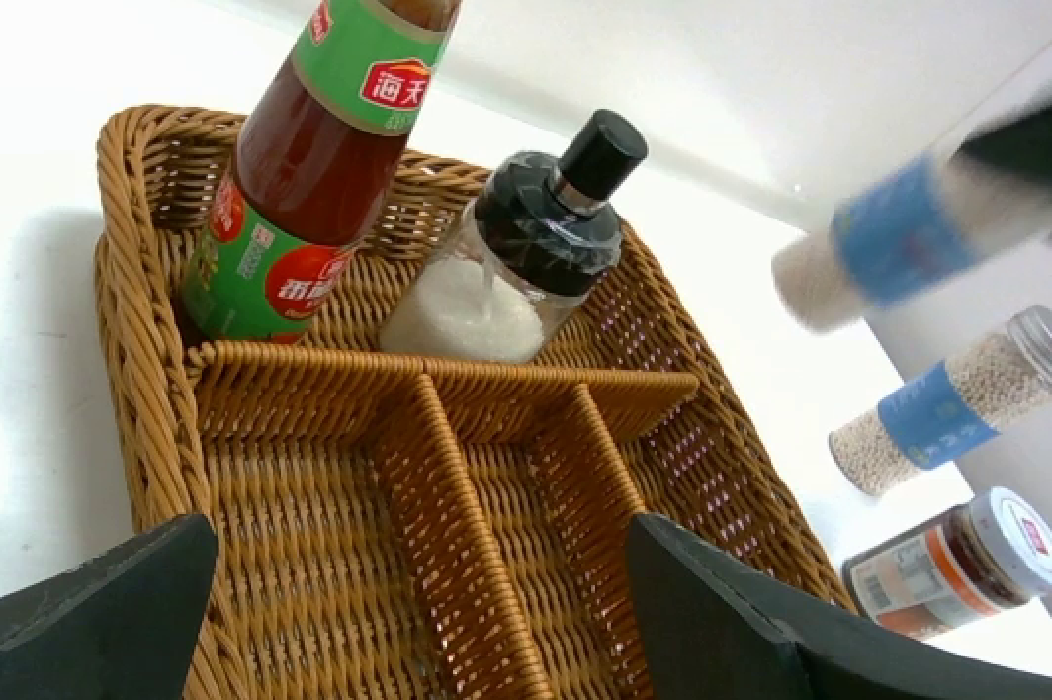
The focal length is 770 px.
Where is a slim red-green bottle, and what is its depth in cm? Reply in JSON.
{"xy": [299, 198], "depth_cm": 24.4}
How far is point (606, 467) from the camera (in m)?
0.329
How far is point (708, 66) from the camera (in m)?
0.620
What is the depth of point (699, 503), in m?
0.396
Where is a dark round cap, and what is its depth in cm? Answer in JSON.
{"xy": [610, 147], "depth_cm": 27.3}
